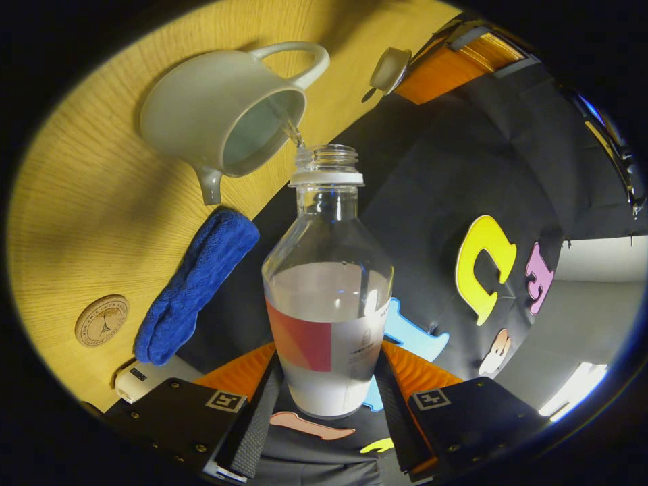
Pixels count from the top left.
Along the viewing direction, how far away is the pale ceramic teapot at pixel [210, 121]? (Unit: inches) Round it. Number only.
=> 3
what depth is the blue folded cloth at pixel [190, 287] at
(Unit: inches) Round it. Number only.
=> 11
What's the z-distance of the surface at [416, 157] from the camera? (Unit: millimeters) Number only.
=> 504
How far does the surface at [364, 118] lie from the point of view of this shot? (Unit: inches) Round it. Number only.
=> 20
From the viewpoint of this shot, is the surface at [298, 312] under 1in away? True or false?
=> False.
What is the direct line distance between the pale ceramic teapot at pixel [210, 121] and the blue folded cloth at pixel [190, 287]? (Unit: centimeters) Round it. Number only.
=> 29
